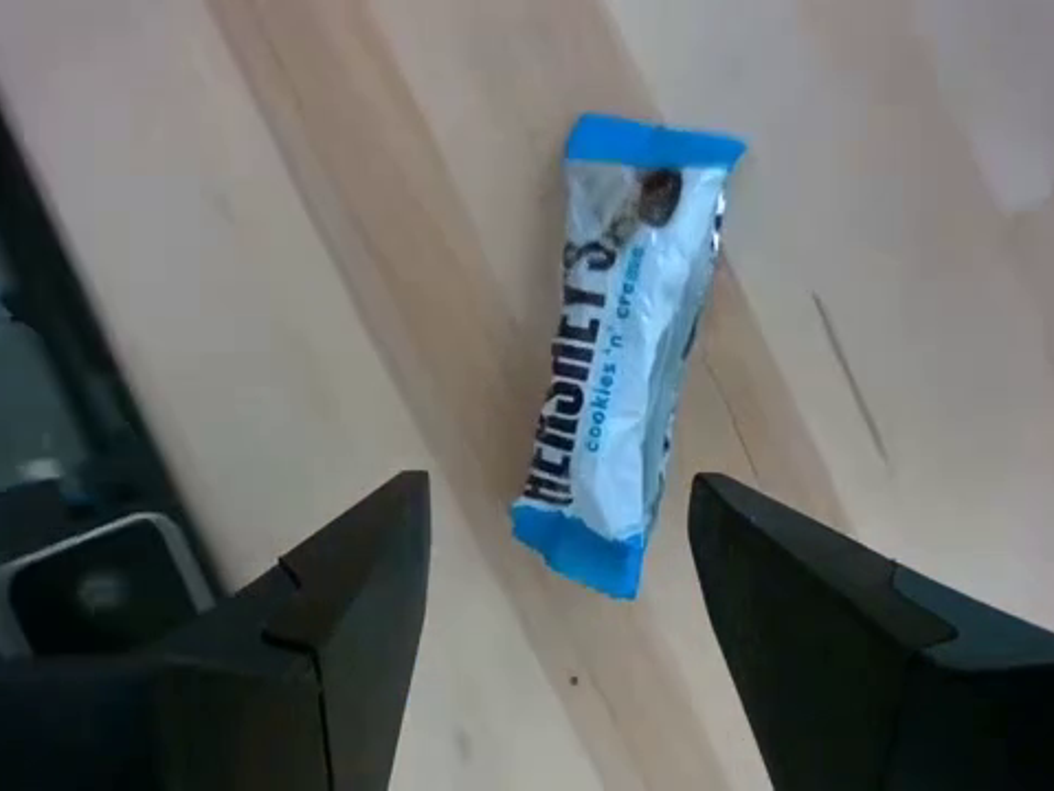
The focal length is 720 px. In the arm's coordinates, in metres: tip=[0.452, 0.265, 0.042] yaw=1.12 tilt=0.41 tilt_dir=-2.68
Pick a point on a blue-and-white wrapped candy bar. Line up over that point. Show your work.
Blue-and-white wrapped candy bar: pixel (620, 354)
Spot straight below the gripper: (610, 479)
Gap right in the picture ~ 0.001 m
Gap up in the picture ~ 0.023 m
Picture right, in the arm's axes = (cos(yaw), sin(yaw)) = (cos(1.12), sin(1.12)) = (0.436, 0.900)
Picture up, in the arm's axes = (-sin(yaw), cos(yaw)) = (-0.900, 0.436)
Move = gap right * picture right + gap up * picture up = 0.001 * (0.436, 0.900) + 0.023 * (-0.900, 0.436) = (-0.020, 0.011) m
New position = tip + move = (0.452, 0.265) + (-0.020, 0.011) = (0.432, 0.276) m
Distance to move = sqrt((-0.020)**2 + 0.011**2) = 0.023 m
Already lined up (within 0.02 m)? 0.023 >= 0.02, so no
